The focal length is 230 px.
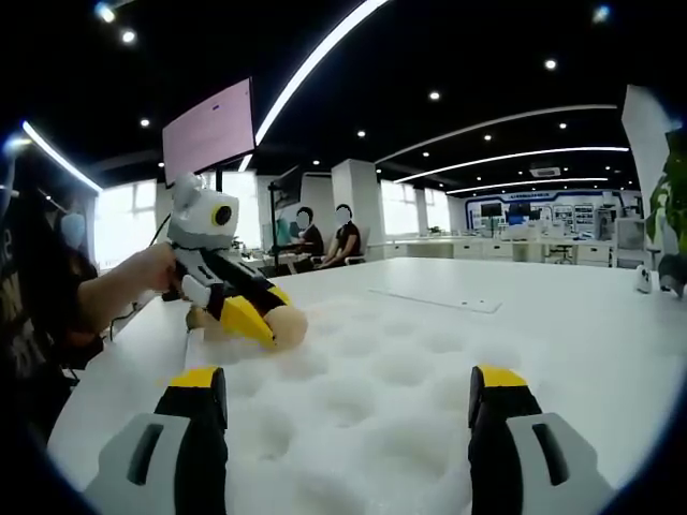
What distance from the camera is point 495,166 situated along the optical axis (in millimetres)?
4647

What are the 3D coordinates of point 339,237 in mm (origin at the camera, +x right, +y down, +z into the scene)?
(-81, -315, 2545)

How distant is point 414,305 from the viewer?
1.269 ft

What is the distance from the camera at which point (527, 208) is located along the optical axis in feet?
12.823

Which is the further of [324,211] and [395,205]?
[395,205]

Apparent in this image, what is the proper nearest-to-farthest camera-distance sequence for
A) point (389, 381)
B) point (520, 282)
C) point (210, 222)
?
point (389, 381)
point (210, 222)
point (520, 282)

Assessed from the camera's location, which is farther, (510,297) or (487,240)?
(487,240)

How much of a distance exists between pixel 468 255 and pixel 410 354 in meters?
2.718

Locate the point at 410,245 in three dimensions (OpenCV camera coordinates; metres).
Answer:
(0.957, -0.309, 3.324)

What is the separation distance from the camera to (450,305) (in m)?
0.360

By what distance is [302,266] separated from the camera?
2.545 metres

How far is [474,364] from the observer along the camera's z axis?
0.132m

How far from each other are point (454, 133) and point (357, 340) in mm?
4327

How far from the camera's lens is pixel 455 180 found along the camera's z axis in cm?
582.1

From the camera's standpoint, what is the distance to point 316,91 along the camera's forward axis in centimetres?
235.1

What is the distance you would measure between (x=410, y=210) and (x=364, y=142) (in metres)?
2.685

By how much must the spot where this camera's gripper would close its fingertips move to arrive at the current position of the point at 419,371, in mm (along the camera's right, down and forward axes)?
(39, 18, 12)

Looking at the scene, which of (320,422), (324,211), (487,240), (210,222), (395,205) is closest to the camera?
(320,422)

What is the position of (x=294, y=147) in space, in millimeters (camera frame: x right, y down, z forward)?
(-1016, -2298, 3908)

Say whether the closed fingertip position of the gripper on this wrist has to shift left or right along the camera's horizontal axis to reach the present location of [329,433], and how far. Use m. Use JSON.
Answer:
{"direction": "left", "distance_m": 0.020}

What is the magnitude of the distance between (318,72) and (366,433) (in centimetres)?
306.0

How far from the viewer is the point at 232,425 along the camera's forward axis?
90 millimetres

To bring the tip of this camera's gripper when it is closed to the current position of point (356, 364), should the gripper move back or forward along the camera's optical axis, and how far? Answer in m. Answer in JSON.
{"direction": "forward", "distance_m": 0.034}

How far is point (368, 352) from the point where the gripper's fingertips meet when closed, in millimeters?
55

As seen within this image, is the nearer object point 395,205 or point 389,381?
point 389,381

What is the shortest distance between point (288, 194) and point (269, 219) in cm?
312.4

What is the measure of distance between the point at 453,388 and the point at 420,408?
2.7cm
